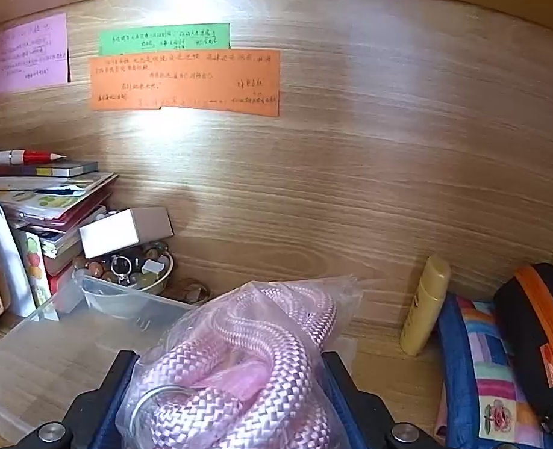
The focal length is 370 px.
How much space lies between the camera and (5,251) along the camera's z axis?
31.0 centimetres

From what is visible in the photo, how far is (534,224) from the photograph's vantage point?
32.1 centimetres

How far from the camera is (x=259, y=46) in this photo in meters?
0.314

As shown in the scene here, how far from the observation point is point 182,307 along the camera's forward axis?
0.943 ft

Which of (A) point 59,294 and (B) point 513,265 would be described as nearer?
(A) point 59,294

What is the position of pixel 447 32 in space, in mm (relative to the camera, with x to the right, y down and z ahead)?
(156, -173, 276)

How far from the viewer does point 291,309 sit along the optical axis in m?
0.130

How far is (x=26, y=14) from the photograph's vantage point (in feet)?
1.024

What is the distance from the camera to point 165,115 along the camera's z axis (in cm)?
35.8

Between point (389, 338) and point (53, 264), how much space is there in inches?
14.45

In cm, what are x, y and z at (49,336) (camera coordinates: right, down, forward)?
(-21.3, 10.3, 29.3)

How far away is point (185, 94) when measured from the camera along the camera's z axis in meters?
0.345

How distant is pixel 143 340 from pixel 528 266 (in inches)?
15.20

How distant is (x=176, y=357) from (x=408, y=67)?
30.9 cm

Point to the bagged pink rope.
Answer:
[238,399]

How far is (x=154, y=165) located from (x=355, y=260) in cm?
23.5

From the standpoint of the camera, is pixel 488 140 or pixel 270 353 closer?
pixel 270 353

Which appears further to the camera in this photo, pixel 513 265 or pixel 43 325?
pixel 513 265
